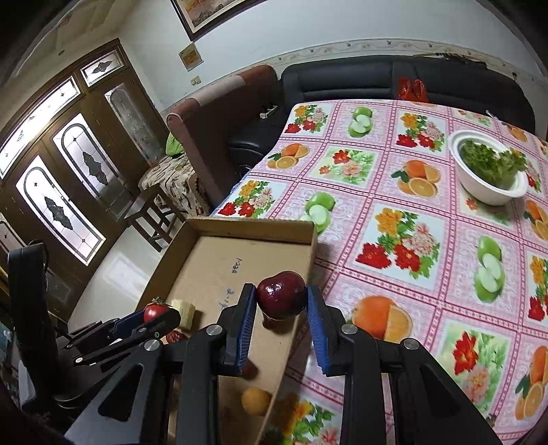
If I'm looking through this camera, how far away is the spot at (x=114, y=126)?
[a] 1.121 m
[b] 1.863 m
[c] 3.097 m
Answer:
[b]
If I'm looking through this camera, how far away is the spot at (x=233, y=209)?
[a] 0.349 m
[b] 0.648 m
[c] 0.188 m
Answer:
[a]
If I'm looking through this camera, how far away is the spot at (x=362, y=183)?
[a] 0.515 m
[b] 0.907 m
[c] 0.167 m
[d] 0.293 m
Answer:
[d]
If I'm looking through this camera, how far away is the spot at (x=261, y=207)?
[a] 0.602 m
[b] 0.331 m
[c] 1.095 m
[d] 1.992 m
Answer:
[b]
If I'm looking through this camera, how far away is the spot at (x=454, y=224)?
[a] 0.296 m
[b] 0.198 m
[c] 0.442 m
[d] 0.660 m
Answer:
[b]
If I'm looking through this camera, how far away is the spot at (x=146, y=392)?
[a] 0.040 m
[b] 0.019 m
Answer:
[a]
